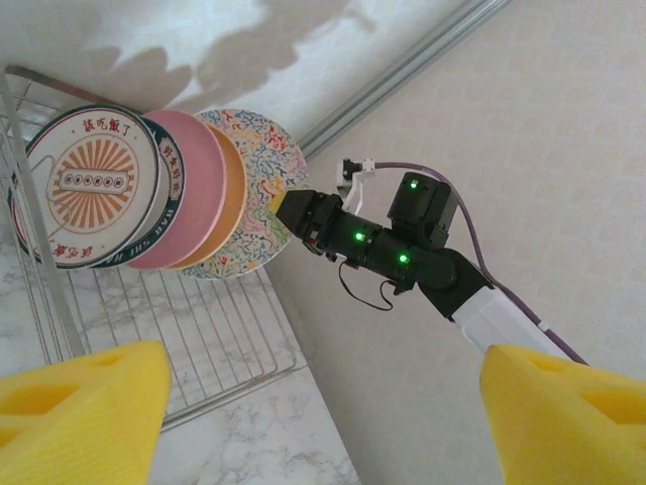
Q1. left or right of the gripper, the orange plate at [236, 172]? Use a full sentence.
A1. The orange plate at [236, 172] is positioned to the gripper's left.

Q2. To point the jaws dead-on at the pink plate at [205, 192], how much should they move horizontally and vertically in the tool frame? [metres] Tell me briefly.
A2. Shift 0.137 m to the left and 0.098 m down.

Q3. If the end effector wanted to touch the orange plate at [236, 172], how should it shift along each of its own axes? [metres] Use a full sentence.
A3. Shift 0.110 m to the left, 0.090 m down and 0.383 m forward.

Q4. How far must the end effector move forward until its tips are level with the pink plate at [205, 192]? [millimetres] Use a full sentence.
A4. The pink plate at [205, 192] lies ahead of the gripper tips, along the gripper axis, by 340 mm.

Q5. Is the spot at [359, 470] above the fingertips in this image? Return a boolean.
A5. False.

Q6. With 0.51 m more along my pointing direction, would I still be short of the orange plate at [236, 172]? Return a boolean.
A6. false

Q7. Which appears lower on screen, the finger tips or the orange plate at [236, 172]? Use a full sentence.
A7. In the frame, the finger tips appear lower than the orange plate at [236, 172].

